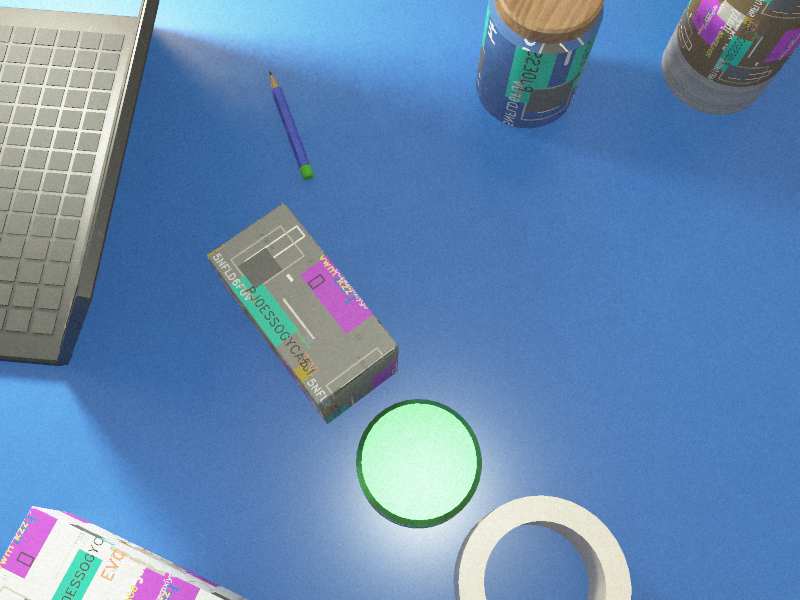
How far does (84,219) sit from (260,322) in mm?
193

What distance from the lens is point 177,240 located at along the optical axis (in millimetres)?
615

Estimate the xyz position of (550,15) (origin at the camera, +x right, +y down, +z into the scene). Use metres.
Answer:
(0.102, -0.193, 0.535)

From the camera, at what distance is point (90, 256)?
1.372 feet

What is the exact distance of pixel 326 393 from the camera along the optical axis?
1.648 ft

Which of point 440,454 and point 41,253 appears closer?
point 440,454

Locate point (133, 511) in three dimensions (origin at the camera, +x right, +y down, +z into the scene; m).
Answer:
(-0.186, 0.148, 0.549)

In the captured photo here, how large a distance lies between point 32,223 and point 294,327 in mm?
245

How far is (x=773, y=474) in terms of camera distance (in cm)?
55.9

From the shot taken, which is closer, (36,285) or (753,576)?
(753,576)

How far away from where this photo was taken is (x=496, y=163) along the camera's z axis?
0.64m

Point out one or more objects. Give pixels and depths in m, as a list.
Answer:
- can (418, 463): 0.526 m
- box (306, 312): 0.520 m

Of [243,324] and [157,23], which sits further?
[157,23]

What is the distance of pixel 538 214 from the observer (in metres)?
0.62

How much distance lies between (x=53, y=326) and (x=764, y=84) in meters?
0.58

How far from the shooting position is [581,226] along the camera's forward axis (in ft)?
2.03

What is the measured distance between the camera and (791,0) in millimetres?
522

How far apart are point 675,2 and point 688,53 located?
0.10m
